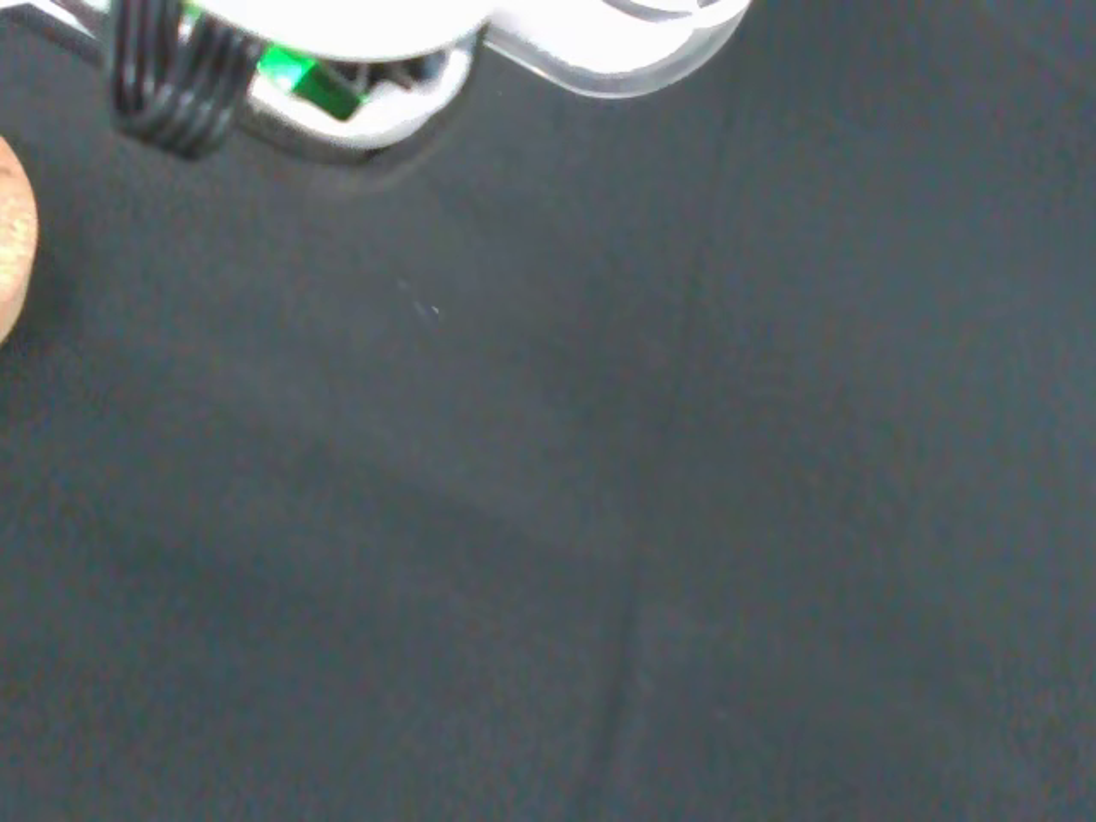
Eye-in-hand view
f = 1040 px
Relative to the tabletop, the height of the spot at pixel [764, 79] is 0 inches.
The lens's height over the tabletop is 11 inches.
